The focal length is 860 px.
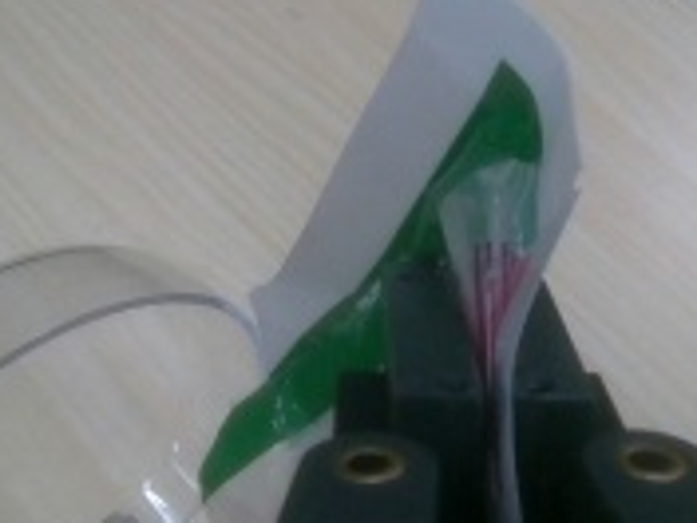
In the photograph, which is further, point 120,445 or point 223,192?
point 223,192

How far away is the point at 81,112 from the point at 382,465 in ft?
1.075

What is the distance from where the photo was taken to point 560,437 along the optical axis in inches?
3.10

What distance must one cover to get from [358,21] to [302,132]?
78 millimetres

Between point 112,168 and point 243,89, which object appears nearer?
point 112,168

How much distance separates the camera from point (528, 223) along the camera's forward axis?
0.340 ft

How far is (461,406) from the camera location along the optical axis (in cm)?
8.0

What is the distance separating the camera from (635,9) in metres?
0.462

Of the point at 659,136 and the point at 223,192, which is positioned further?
the point at 659,136

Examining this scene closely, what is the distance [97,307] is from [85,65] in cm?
28.6

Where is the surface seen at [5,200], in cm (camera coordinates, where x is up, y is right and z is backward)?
(2.4, -13.4, -34.0)

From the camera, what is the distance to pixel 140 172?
0.356 m

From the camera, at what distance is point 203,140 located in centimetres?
36.9

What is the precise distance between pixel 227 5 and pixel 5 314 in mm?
322

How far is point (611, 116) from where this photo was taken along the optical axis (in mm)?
415

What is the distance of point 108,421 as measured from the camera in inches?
11.78

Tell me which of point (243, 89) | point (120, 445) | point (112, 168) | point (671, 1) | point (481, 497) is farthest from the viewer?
point (671, 1)

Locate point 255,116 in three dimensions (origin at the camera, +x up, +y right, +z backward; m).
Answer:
(0.064, -0.041, -0.381)

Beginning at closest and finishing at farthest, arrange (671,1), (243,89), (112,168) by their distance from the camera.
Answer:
(112,168) < (243,89) < (671,1)

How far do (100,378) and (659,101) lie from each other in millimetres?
297

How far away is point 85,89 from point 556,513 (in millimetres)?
340

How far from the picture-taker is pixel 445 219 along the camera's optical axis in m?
0.114

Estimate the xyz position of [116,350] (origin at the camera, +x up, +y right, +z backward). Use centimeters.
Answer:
(-3.2, -8.4, -31.4)
